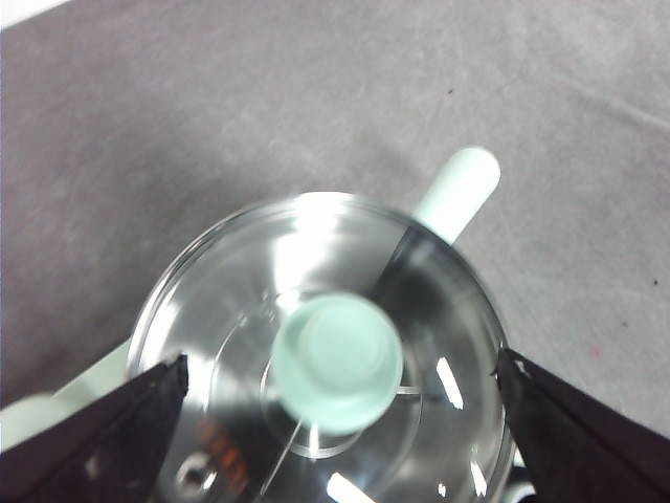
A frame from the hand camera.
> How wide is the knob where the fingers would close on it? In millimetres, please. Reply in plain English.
The width of the knob is 48 mm.
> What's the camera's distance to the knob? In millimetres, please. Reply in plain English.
By my estimate, the knob is 156 mm from the camera.
